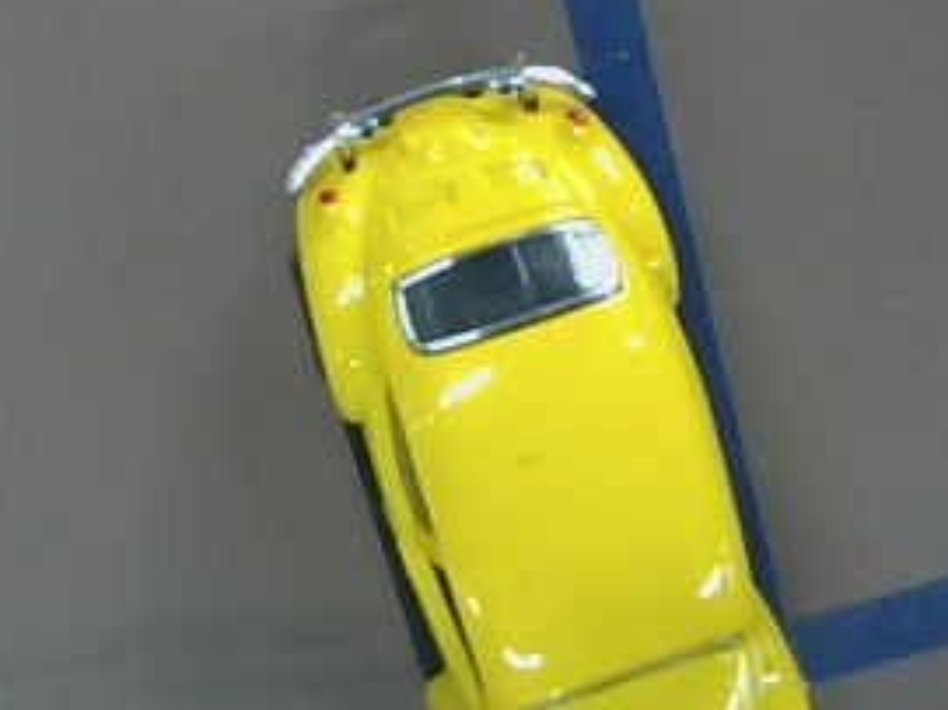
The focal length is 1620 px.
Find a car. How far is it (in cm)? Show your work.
Location: (484, 257)
Opposite edges: (382, 533), (716, 429)
Apparent span = sqrt((716 - 382)^2 + (533 - 429)^2) = 350 px
Real span: about 4.3 cm
Depth = focal length * real span / apparent span = 1620 * 4.3 / 350 = 19.9 cm
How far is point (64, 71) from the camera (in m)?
0.21
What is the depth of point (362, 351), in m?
0.20
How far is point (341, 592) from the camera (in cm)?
22.4
